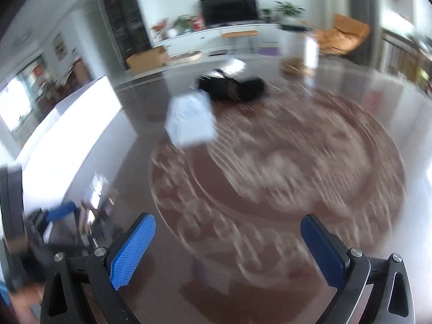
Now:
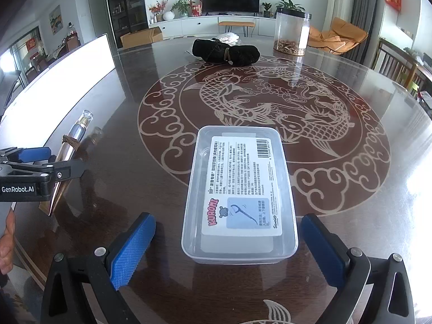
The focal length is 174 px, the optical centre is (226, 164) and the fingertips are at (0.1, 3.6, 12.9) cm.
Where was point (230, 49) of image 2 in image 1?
[235, 85]
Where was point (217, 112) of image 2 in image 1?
[229, 176]
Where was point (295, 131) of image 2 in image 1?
[310, 191]
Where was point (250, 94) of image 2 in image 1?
[259, 143]
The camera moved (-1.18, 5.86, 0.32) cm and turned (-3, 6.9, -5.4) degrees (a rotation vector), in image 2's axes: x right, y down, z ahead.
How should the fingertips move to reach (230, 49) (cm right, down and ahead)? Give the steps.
Match in image 1: (235, 85)
Lens distortion: too large to triangulate
Estimated depth ≈ 25.4 cm
Right of the camera ≈ 0.8 cm
Down from the camera ≈ -20.1 cm
From the fingertips = (right, down, depth) - fingertips = (0.8, -20.1, 25.4) - (0.1, 3.6, 12.9) = (0.7, -23.7, 12.5) cm
Between the fingers? no
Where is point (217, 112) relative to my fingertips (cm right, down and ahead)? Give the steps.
Match in image 1: (229, 176)
Lens distortion: small
With the camera's turn undone = (229, 176) rotated by (3, -6.9, 5.4) degrees = (207, 166)
Parallax in y = 166 - 112 = 54 px
Pixels from centre = 166 - 164 = 2 px
Depth = (focal length * move down - pixels from centre * move ahead) / parallax = (174 * 5.86 - 2 * 0.32) / 54 = (1019.64 - 0.64) / 54 = 1019 / 54 = 18.9 cm
Right of the camera ≈ -1.1 cm
Down from the camera ≈ -5.8 cm
From the fingertips = (right, down, depth) - fingertips = (-1.1, -5.8, 18.9) - (0.1, 3.6, 12.9) = (-1.2, -9.4, 6.0) cm
Between the fingers? no
